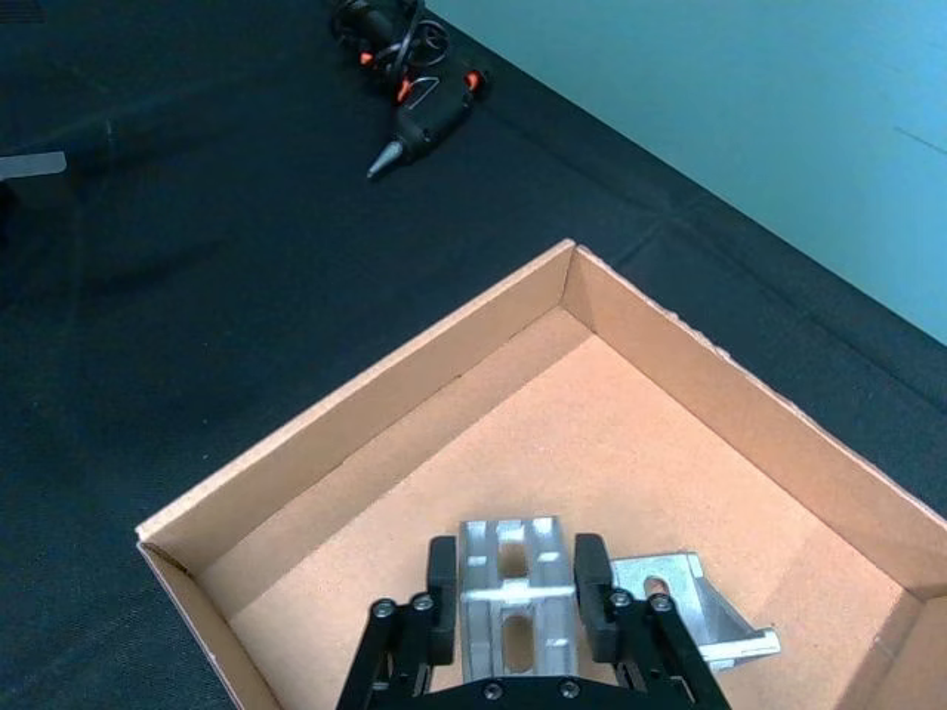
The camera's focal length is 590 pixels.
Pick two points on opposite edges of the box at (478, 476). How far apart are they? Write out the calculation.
Real size ≈ 23.0 cm
Edge pixels: (212, 476), (884, 476)
Size in the image = 884 - 212 = 672 px
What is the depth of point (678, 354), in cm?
24.4
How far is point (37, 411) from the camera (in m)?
0.237
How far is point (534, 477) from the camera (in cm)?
23.5
